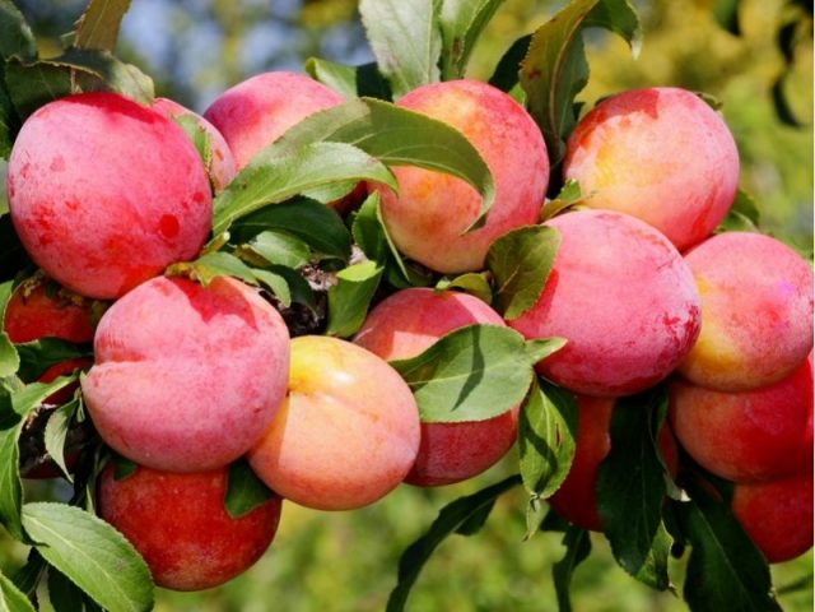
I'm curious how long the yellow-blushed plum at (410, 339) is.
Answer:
0.052 metres
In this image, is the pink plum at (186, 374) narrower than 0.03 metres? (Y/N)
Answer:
N
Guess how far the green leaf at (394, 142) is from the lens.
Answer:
0.457 metres
